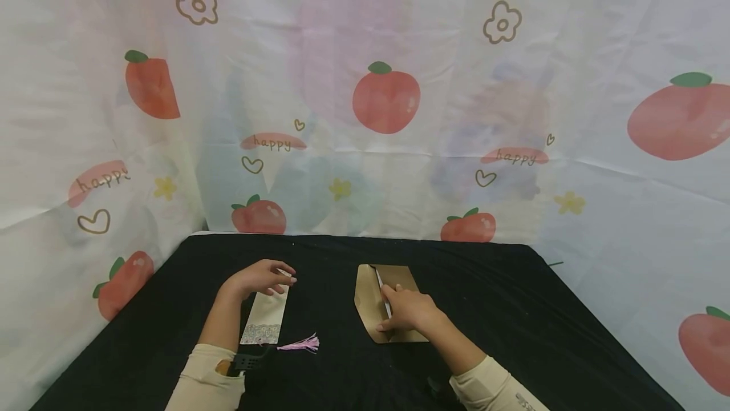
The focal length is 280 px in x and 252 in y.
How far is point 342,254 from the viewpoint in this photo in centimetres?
72.2

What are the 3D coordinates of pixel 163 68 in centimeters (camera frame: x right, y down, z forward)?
(-44.1, -35.7, 64.5)

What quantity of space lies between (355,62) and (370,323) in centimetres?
60.3

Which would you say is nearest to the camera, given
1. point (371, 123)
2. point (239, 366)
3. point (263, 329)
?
point (239, 366)

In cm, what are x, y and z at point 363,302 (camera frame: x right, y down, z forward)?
(2.6, 23.1, 59.4)

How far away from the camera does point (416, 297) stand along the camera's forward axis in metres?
0.50

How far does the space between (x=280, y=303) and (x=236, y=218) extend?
0.33 metres

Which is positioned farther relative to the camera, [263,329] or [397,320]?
[263,329]

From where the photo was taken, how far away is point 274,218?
0.80 m

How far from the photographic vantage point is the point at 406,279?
661 millimetres

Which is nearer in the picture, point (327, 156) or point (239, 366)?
point (239, 366)

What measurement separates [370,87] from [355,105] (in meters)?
0.05

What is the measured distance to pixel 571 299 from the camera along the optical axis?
633 millimetres

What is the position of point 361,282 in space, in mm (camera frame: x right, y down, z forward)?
(24, 198, 644)

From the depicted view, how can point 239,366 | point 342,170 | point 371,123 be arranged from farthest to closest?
point 342,170 > point 371,123 > point 239,366

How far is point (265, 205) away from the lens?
2.545 ft

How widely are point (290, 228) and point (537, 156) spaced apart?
0.69m

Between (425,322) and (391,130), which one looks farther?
(391,130)

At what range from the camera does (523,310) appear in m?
0.59

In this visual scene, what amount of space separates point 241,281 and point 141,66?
578 millimetres

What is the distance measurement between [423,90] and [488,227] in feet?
1.53

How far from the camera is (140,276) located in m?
0.61

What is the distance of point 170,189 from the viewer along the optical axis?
72.6 centimetres
